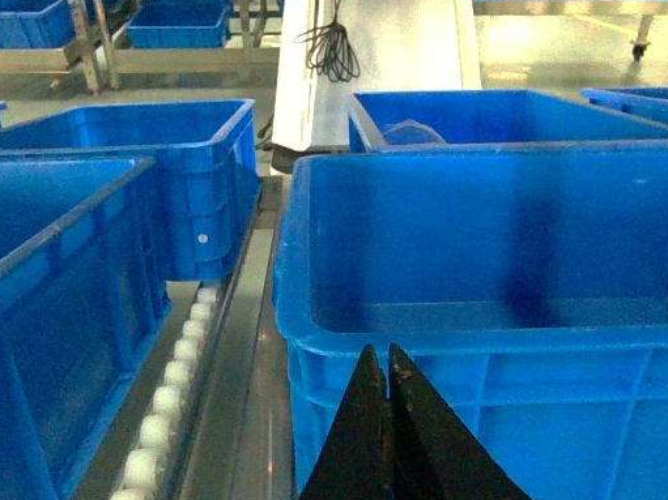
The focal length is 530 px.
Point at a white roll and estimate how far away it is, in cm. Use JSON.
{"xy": [145, 464], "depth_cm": 37.4}
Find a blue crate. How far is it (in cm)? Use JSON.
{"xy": [29, 253], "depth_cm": 29.7}
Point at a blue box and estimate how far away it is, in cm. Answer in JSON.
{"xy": [556, 286], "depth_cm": 55.0}
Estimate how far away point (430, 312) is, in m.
0.541
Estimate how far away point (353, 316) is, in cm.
53.8
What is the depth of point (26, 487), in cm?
29.9
